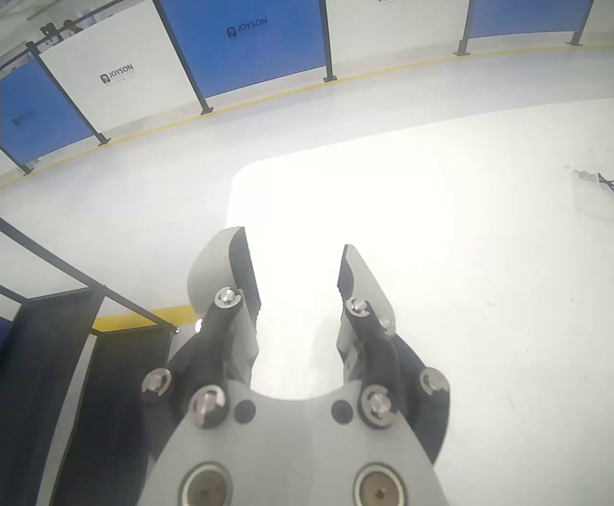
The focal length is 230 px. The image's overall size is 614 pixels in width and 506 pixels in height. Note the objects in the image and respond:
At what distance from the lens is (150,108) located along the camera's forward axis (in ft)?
8.42

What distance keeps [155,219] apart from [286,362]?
1.79m

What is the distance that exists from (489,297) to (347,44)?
9.949 feet

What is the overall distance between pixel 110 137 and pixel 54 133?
0.65m

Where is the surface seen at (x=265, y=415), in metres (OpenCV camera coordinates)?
(-0.009, 0.042, 0.057)

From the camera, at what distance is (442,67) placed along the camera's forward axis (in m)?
2.19

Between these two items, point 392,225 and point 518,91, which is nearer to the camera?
point 392,225

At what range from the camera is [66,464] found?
0.76 meters

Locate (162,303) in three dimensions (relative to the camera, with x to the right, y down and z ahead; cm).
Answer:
(-72.6, 27.2, 120.9)

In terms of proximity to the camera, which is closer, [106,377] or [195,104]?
[106,377]

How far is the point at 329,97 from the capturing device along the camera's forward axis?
88.53 inches

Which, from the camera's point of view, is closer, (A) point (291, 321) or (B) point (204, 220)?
(A) point (291, 321)

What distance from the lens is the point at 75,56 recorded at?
203.2 cm

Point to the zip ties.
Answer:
[601, 178]

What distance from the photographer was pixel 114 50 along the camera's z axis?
2.06 metres

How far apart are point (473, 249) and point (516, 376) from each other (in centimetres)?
13.7

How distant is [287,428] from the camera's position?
0.06 m

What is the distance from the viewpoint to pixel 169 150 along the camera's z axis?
225.8 cm
